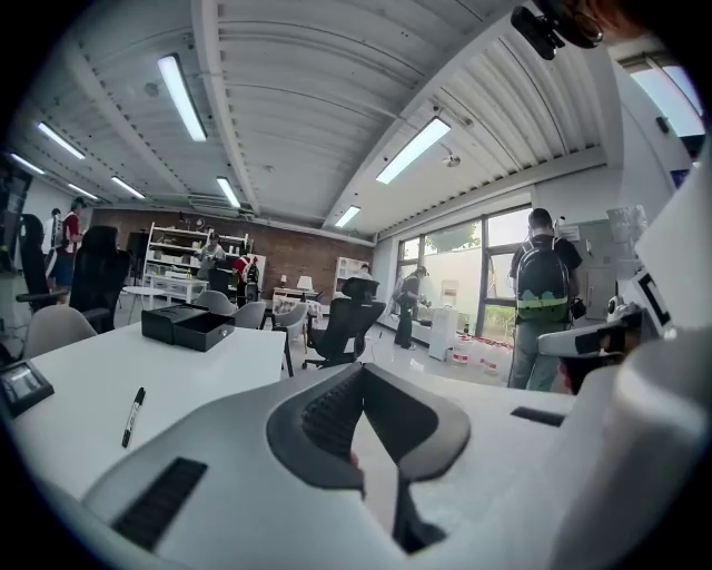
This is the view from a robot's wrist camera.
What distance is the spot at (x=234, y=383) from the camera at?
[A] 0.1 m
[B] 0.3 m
[B] 0.3 m
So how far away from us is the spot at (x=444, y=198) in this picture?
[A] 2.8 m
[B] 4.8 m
[A] 2.8 m
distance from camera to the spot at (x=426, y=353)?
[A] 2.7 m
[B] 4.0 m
[A] 2.7 m
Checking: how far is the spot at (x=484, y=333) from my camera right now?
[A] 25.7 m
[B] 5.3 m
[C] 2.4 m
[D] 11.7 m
[C] 2.4 m
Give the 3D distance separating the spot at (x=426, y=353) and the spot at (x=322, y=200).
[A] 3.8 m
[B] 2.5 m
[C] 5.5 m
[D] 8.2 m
[A] 3.8 m
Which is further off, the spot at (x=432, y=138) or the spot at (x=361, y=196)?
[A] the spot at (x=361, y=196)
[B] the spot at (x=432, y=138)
[A] the spot at (x=361, y=196)
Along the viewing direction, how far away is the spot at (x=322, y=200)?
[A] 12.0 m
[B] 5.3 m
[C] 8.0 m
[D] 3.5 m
[D] 3.5 m
